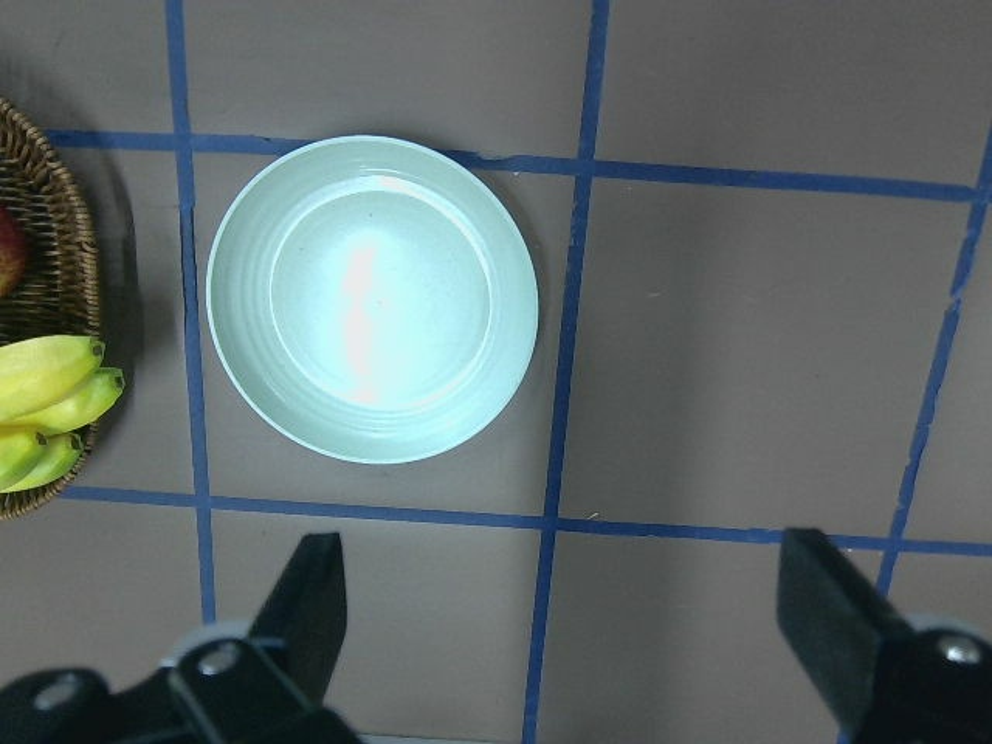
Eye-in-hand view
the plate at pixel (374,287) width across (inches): 7.6
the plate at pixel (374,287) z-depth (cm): 44.1
